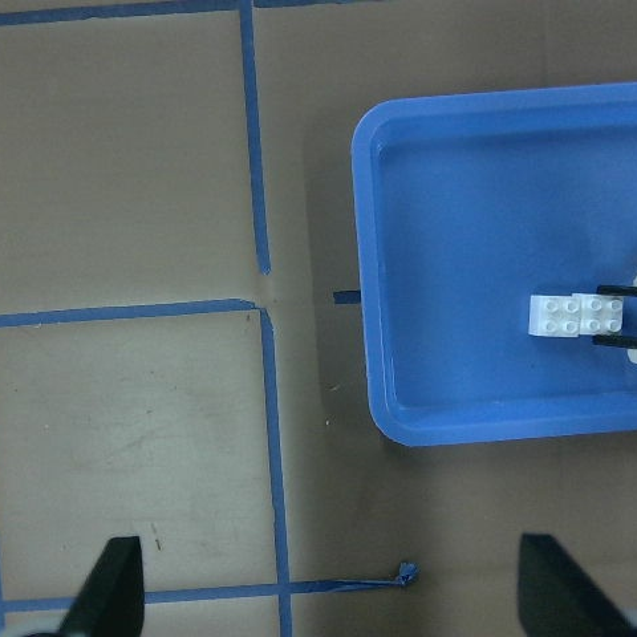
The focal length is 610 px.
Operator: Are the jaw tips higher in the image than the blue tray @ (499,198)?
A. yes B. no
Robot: B
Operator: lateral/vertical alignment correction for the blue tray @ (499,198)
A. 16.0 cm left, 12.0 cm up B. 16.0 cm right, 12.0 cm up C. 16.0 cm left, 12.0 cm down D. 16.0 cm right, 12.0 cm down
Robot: B
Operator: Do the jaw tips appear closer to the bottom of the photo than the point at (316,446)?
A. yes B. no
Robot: A
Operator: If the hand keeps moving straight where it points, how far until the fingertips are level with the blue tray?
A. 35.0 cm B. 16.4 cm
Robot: A
